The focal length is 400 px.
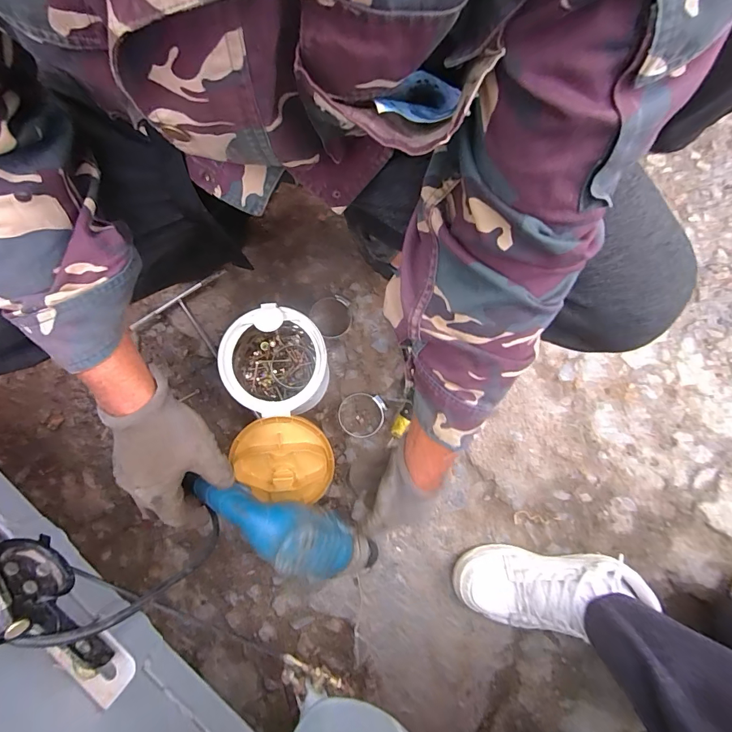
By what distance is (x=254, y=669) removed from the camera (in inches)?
22.10

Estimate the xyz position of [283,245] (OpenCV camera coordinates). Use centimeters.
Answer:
(-14.4, -20.6, 66.1)

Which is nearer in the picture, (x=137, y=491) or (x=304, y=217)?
(x=137, y=491)

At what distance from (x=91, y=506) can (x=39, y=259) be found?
0.462 meters

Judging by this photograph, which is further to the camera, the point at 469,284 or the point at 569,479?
the point at 569,479

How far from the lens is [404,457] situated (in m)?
0.434

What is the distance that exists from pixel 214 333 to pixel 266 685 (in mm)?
507

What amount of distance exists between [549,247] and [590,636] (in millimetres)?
469

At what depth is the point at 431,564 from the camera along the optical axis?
59.6cm

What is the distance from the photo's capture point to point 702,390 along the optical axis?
659 millimetres

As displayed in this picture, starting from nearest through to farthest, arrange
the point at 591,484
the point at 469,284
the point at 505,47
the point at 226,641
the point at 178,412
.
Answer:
the point at 505,47
the point at 469,284
the point at 178,412
the point at 226,641
the point at 591,484

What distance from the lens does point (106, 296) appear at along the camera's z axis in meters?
0.286

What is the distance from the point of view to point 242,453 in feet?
1.572

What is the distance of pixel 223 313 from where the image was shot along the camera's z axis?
64.0 centimetres

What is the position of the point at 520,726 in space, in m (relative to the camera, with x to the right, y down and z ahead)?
(0.201, 0.476, 0.570)

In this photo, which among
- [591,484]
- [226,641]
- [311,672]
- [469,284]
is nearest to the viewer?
[469,284]

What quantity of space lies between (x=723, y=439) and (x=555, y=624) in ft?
1.280

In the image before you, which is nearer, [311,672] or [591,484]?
[311,672]

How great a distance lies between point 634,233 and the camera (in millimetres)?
324

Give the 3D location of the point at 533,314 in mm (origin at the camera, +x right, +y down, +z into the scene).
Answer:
(121, -39, 303)

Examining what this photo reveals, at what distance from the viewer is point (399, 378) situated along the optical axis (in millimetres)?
641

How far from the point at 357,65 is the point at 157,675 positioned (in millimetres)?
458

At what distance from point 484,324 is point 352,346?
35.1 cm
